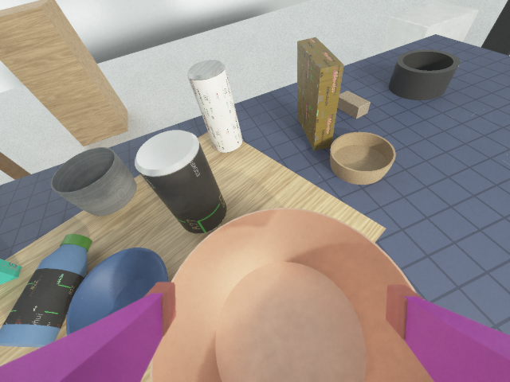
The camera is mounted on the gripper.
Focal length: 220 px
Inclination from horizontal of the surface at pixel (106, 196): 87°
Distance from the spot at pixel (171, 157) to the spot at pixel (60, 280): 18.8 cm
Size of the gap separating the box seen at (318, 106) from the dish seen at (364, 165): 1.1 cm
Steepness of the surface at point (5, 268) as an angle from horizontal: 90°
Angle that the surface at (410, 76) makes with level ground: 89°
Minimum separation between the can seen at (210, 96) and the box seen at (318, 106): 11.0 cm
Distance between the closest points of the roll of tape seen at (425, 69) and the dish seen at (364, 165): 16.0 cm
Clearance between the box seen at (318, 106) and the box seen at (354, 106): 4.8 cm
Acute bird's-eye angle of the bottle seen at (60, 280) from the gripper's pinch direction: 88°
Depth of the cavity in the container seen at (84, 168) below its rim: 5.9 cm
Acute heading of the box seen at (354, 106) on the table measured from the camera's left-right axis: 61°
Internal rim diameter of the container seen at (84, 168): 8.6 cm
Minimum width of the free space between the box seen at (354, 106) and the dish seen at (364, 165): 7.3 cm
